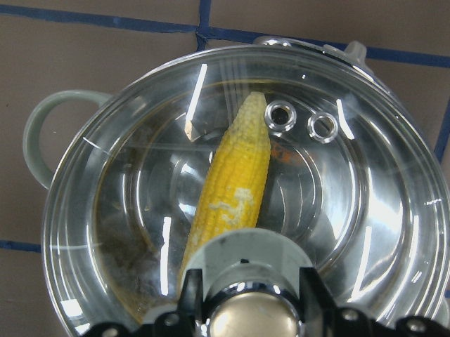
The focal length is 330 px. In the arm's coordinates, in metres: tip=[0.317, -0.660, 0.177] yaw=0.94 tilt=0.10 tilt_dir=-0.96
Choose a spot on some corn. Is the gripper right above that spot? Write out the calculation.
Corn: at (228, 205)
Spot straight below the gripper: (251, 288)
Offset right in the image ≈ -0.013 m
Offset up in the image ≈ 0.016 m
Image right, in the arm's axes = (cos(yaw), sin(yaw)) = (cos(0.94), sin(0.94)) = (0.590, 0.808)
Image up, in the arm's axes = (-sin(yaw), cos(yaw)) = (-0.808, 0.590)
Move = offset right · image right + offset up · image up = -0.013 · (0.590, 0.808) + 0.016 · (-0.808, 0.590) = (-0.021, -0.001) m
Goal = tip + move = (0.317, -0.660) + (-0.021, -0.001) = (0.296, -0.661) m
Distance to move = √((-0.021)² + (-0.001)²) = 0.021 m
Lined up (within 0.02 m)? 0.021 ≥ 0.02, so no
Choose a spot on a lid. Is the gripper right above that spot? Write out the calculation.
Lid: at (355, 191)
Spot straight below the gripper: (251, 288)
Offset right in the image ≈ 0.086 m
Offset up in the image ≈ 0.021 m
Image right, in the arm's axes = (cos(yaw), sin(yaw)) = (cos(0.94), sin(0.94)) = (0.590, 0.808)
Image up, in the arm's axes = (-sin(yaw), cos(yaw)) = (-0.808, 0.590)
Move = offset right · image right + offset up · image up = 0.086 · (0.590, 0.808) + 0.021 · (-0.808, 0.590) = (0.034, 0.082) m
Goal = tip + move = (0.317, -0.660) + (0.034, 0.082) = (0.351, -0.578) m
Distance to move = √(0.034² + 0.082²) = 0.089 m
Lined up (within 0.02 m)? 0.089 ≥ 0.02, so no
